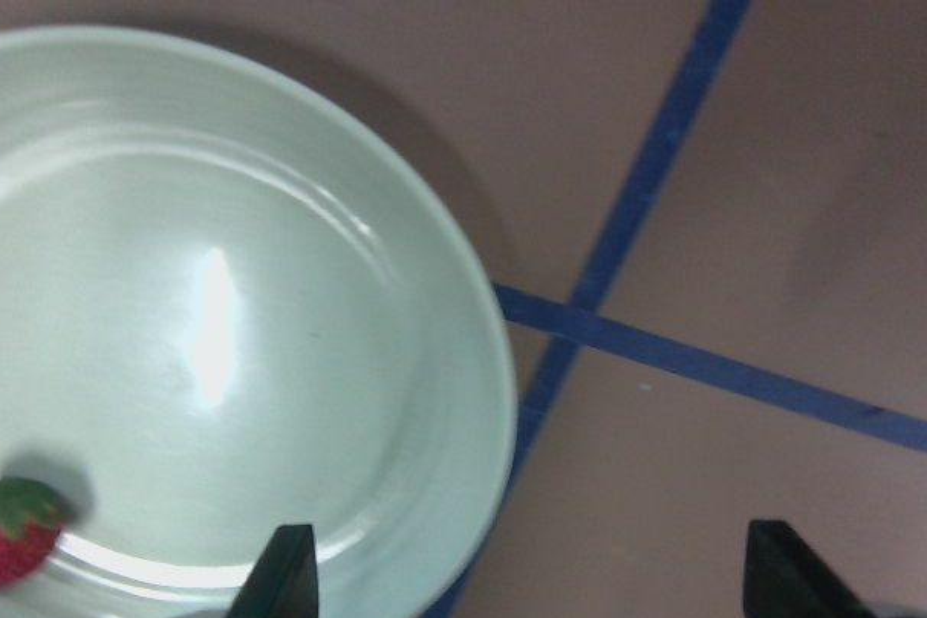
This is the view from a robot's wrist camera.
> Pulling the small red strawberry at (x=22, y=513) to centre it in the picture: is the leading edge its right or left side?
right
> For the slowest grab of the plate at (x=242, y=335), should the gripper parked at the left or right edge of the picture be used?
right
